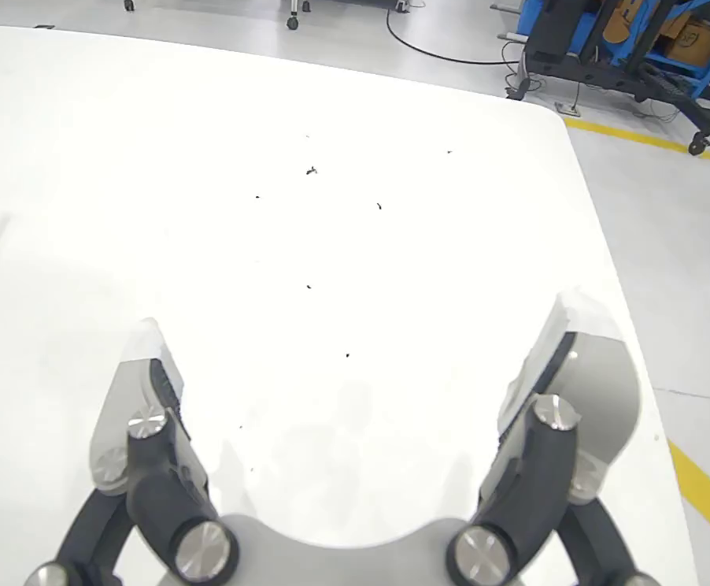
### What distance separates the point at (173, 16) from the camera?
1.959 m

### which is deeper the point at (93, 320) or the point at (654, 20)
the point at (654, 20)

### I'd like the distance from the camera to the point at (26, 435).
0.179 m

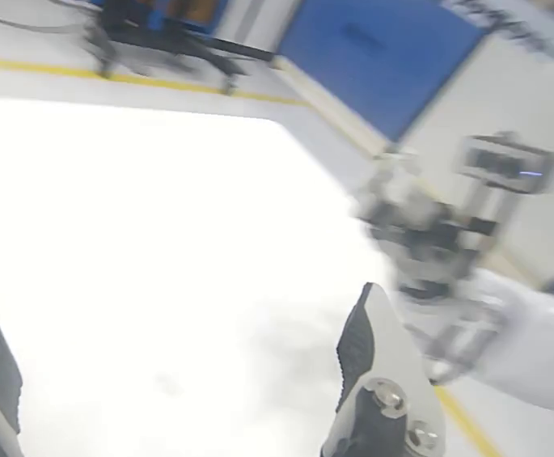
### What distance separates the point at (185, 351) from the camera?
0.365 m

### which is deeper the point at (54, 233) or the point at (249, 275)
the point at (249, 275)

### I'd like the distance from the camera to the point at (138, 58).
2.356 m

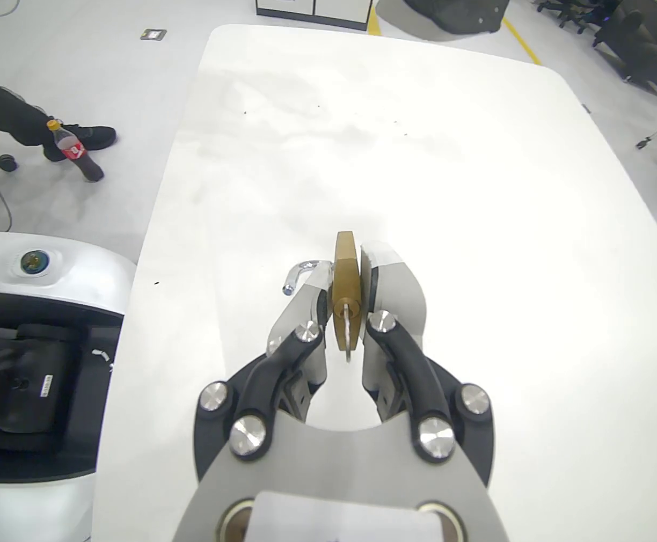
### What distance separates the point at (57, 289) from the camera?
0.443 m

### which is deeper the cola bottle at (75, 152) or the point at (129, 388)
the cola bottle at (75, 152)

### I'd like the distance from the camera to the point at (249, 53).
0.321 m

